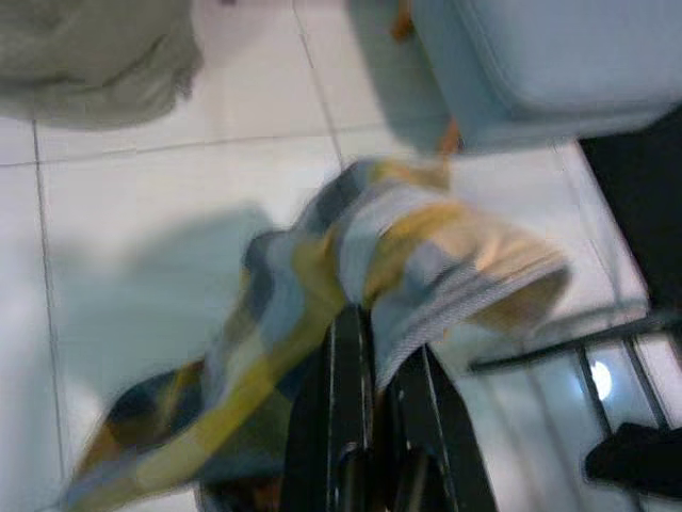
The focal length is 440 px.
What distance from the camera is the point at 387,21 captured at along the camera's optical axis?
3.288 ft

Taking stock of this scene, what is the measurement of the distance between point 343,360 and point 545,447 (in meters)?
0.912

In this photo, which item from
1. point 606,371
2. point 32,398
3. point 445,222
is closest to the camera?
point 445,222

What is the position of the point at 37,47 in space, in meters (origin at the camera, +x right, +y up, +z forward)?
(-0.422, 0.285, 0.603)

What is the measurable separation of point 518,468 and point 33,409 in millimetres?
823

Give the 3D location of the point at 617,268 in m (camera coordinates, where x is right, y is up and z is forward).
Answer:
(0.648, -0.037, 1.001)

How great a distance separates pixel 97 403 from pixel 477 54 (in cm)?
80.4

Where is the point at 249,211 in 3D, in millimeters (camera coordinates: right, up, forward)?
(-169, 76, 805)

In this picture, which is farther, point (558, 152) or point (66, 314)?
point (558, 152)

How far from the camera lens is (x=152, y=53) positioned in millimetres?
720

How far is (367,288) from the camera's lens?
0.344 feet

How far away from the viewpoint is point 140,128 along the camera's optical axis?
800 millimetres

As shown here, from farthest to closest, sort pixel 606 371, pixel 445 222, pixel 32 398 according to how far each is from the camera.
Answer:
pixel 606 371
pixel 32 398
pixel 445 222

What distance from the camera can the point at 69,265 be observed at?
70.9 centimetres

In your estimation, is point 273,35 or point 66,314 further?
point 273,35

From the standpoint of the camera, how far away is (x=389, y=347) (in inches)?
3.14

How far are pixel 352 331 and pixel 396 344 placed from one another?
0.033 ft

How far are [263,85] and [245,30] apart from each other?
0.443ft

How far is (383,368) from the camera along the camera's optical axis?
0.079 meters

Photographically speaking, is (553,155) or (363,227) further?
(553,155)

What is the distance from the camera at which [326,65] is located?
924mm

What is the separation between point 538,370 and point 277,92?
2.515 feet

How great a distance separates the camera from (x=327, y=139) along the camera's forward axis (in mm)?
877
